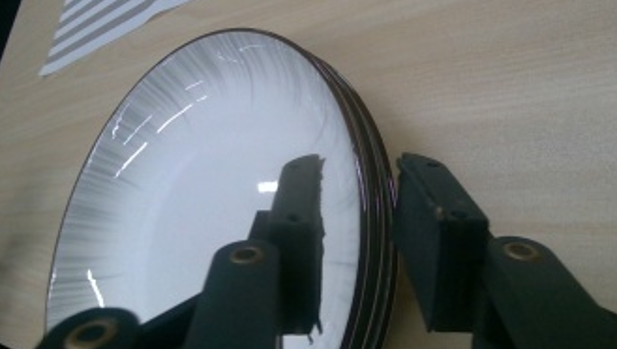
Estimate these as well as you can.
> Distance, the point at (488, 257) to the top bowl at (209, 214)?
A straight line from the point at (488, 257) to the top bowl at (209, 214) would be 17 cm long.
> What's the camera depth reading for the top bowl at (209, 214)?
From where the picture was taken, the top bowl at (209, 214) is about 21 cm away.
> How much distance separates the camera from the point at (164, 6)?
Along the camera's viewing axis, the point at (164, 6) is 32 cm out.
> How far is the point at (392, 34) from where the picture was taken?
The camera's distance to the point at (392, 34) comes out to 18 cm.
